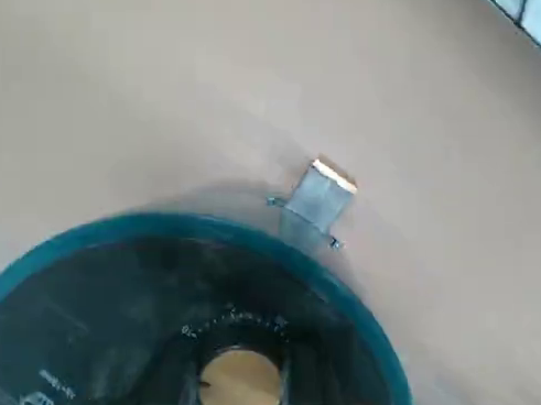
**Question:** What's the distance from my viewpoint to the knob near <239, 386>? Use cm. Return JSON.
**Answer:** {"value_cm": 14.9}

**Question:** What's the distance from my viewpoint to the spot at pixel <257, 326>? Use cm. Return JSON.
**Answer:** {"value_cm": 16.5}

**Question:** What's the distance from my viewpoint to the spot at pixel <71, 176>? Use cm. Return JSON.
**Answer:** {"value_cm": 43.5}

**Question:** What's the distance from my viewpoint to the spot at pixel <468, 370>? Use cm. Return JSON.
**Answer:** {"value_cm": 42.9}

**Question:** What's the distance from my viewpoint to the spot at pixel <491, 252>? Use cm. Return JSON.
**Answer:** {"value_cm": 42.4}

